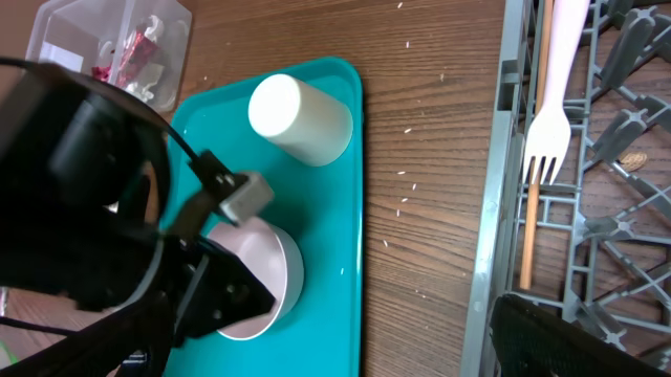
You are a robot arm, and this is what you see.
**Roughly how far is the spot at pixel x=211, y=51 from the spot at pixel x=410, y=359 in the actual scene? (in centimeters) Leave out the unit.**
46.9

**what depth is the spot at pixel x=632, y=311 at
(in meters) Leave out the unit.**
0.215

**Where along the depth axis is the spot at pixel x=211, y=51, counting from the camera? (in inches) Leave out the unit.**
19.4

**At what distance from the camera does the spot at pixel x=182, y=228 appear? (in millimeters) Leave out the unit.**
244

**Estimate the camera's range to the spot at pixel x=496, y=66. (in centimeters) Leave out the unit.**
28.6

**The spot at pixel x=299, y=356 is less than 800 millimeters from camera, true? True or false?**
True

